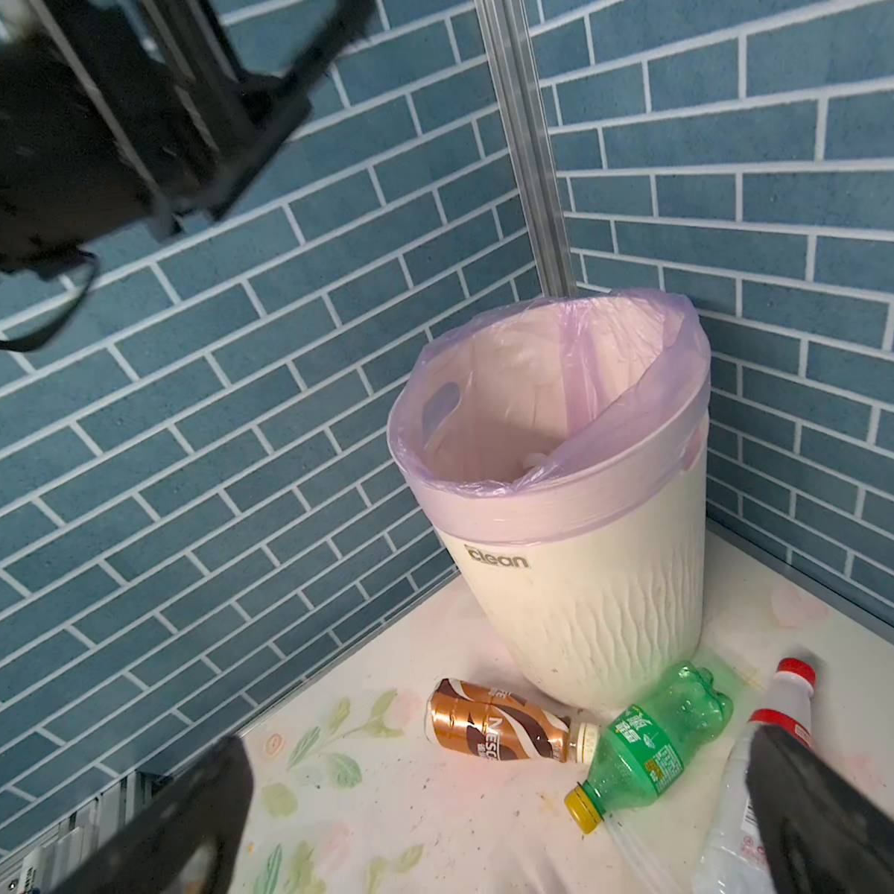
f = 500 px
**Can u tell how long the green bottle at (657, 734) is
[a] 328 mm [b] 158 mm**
b

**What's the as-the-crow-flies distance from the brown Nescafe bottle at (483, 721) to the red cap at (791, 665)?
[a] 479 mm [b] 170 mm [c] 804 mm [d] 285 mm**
d

